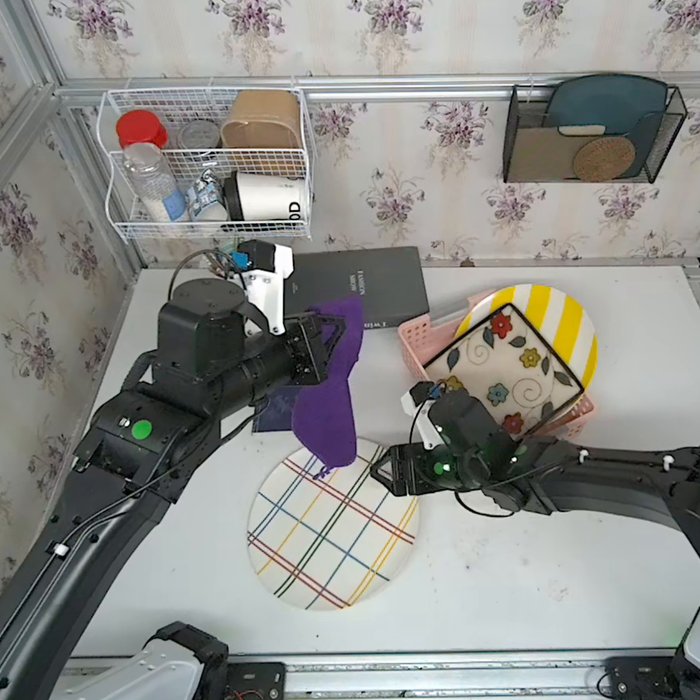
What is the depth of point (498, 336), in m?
1.027
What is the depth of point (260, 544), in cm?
86.8
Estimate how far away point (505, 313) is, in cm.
103.2
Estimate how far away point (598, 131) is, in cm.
96.3
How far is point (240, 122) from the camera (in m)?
0.904
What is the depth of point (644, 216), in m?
1.196
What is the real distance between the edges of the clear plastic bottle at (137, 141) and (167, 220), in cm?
12.1
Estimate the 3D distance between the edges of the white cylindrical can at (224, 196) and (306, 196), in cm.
12.4
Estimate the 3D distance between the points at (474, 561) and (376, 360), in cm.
37.9
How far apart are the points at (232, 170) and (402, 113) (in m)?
0.303
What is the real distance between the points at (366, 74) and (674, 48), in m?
0.489
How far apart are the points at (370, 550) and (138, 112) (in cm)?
75.0
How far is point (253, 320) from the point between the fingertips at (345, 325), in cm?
18.4
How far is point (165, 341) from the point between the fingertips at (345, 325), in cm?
23.3
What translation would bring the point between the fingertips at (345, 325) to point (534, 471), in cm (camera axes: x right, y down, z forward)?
20.1, 15.1, -4.3
